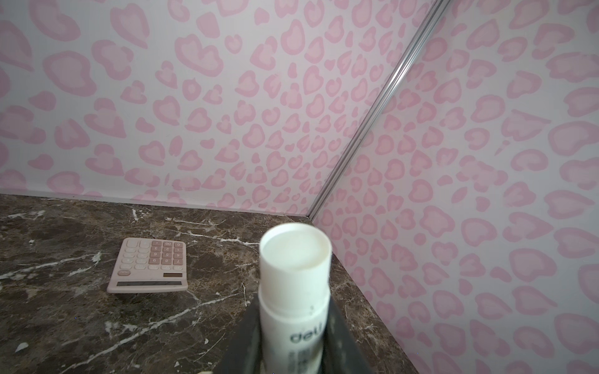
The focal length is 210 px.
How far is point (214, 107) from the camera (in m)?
0.540
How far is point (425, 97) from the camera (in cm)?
68.9
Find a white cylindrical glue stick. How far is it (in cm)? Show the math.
Pixel: (296, 248)
Opposite edges: (258, 297), (329, 299)
Span in the image = √((329 - 258)² + (299 - 297)²) = 71 px
Real span ≈ 2.3 cm
Depth = focal length × real span / span in the image = 210 × 2.3 / 71 = 6.8 cm
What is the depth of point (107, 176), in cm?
50.4
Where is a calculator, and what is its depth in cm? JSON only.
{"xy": [150, 269], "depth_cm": 39.9}
